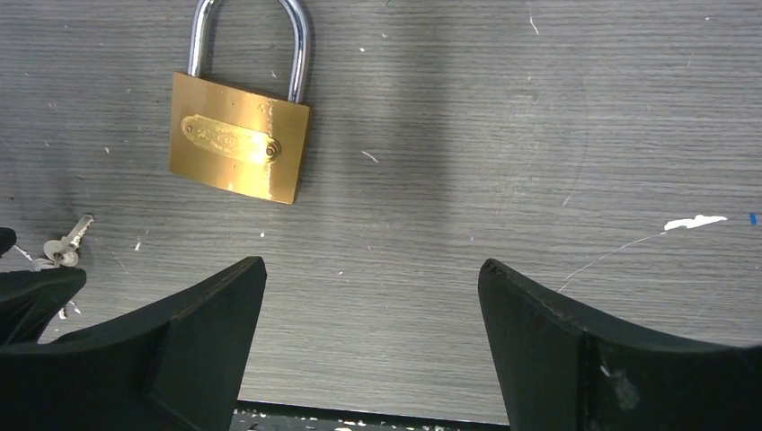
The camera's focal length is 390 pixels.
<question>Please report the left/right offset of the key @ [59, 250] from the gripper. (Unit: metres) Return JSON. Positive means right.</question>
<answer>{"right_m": -0.189}</answer>
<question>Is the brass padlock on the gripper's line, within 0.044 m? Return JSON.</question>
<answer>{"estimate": false}</answer>
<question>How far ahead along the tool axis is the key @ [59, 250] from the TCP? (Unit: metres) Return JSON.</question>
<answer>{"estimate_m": 0.054}</answer>
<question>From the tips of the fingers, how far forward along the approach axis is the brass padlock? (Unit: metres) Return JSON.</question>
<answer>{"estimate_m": 0.069}</answer>
